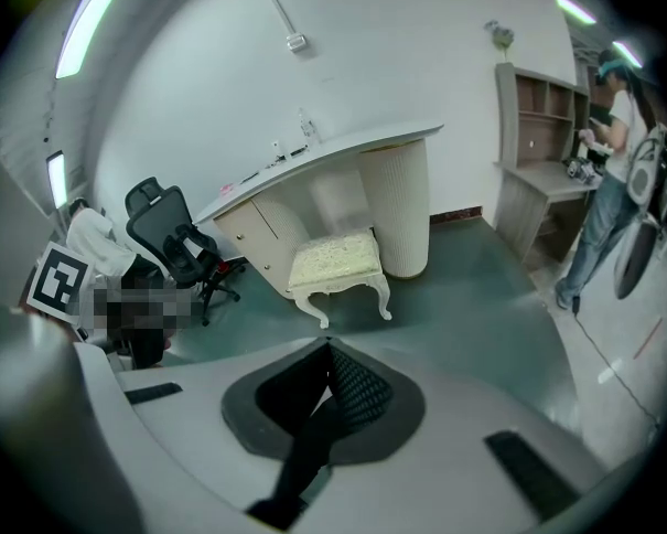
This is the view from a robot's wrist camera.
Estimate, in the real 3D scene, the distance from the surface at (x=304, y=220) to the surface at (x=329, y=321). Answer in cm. 74.2 cm.
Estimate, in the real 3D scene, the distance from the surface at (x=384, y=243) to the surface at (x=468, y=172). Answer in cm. 79.1 cm.
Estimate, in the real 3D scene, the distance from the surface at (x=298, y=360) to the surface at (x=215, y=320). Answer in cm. 157.1 cm.
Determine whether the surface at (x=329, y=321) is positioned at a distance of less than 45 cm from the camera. No.
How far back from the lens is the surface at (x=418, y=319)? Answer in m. 0.762 m.
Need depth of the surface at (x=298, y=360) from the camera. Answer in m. 0.082 m.
